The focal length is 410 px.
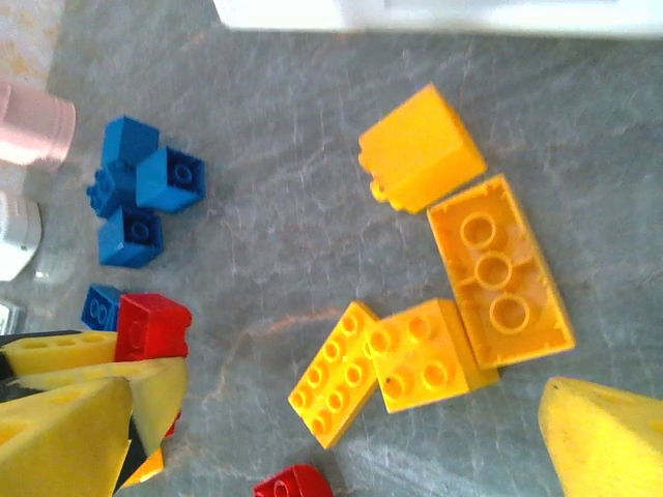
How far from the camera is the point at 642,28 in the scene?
4.89 inches

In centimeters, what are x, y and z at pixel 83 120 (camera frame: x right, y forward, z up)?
(-29.1, 46.3, 14.4)

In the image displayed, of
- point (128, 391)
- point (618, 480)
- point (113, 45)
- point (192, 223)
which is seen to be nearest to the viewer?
point (618, 480)

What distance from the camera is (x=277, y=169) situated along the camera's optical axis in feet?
0.835

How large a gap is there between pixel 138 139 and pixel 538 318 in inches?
12.90

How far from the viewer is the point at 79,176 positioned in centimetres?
44.3

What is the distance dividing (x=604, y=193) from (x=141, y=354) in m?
0.204

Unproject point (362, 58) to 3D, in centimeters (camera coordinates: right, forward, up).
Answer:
(1.5, 22.8, 10.6)

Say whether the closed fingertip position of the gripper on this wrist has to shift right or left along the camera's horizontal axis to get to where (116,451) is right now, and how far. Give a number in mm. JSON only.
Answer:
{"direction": "left", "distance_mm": 48}

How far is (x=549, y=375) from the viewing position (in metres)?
0.148

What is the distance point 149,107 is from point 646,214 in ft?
1.250

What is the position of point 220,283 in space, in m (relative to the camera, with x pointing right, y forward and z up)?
(-0.077, 0.269, -0.025)

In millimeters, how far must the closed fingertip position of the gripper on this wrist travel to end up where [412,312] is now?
58

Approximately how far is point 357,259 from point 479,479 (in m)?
0.108

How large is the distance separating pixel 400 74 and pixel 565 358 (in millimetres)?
154

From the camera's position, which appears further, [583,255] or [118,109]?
[118,109]

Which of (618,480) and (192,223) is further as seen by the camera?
(192,223)

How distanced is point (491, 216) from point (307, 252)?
108 millimetres

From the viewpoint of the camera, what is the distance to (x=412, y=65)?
8.13 inches

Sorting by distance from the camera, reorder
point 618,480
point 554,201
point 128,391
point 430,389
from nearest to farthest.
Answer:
point 618,480, point 128,391, point 430,389, point 554,201

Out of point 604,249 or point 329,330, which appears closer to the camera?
point 604,249

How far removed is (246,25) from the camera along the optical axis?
250 mm

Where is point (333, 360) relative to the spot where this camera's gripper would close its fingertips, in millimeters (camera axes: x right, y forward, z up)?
(-2, 96, -19)

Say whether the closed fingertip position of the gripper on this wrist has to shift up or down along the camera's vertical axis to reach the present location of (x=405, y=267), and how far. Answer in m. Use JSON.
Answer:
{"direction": "up", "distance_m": 0.025}

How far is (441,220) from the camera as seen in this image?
161mm

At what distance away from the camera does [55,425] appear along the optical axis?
6.9 cm

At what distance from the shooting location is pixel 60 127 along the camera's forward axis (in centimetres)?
46.4
